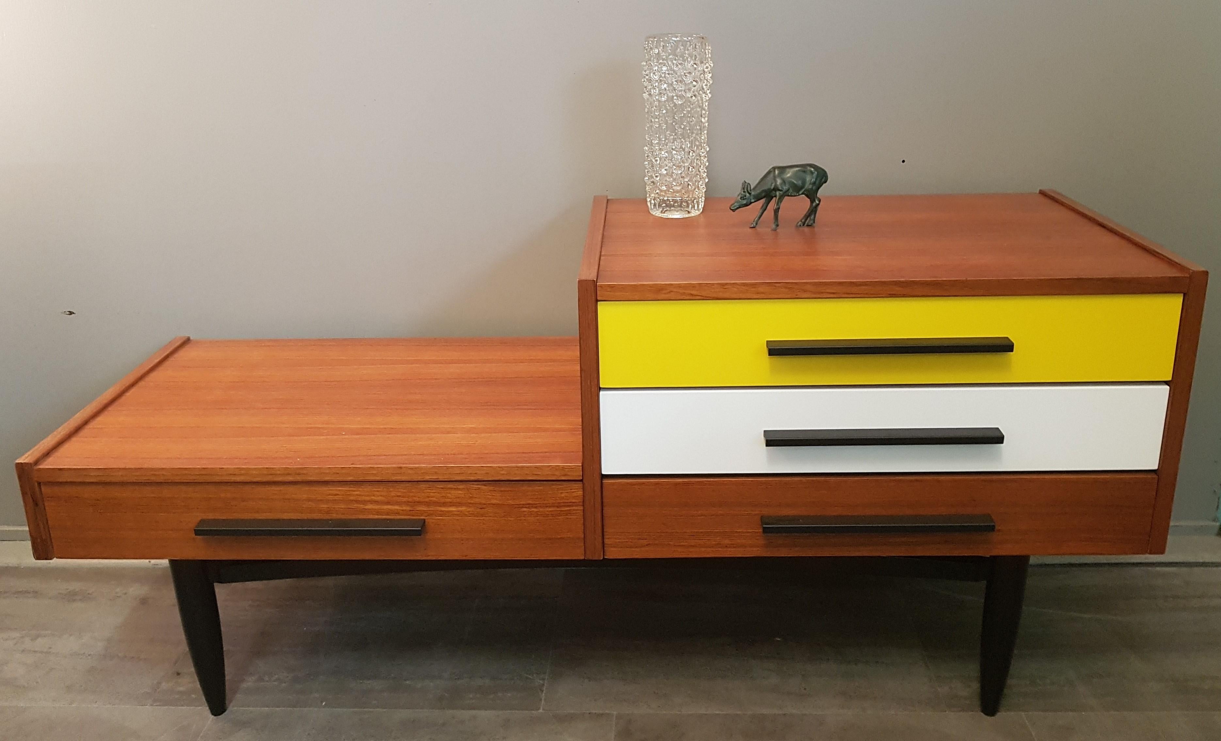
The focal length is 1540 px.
Measured point to point, the grazing deer statue at (783,189) and the clear glass vase at (676,123) are 0.16 metres apart.
Measured point to point, the yellow drawer front at (1014,318) and the mid-century chest of drawers at (675,414) are 0.36 metres apart.
Measured point to point, the spot at pixel (339,483) and the spot at pixel (228,319) are 0.49 metres apart.
Measured point to point, the spot at pixel (752,425) and the spot at pixel (476,369) are 0.42 metres apart.
The depth of the yellow drawer front at (1014,318) is 1.56 metres.
